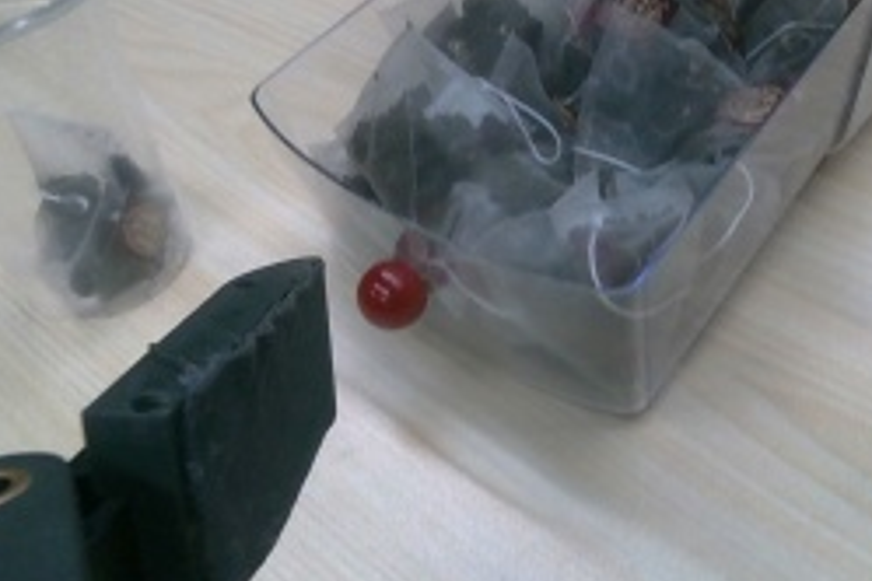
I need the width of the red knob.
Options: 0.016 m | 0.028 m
0.016 m
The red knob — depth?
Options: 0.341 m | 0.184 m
0.184 m
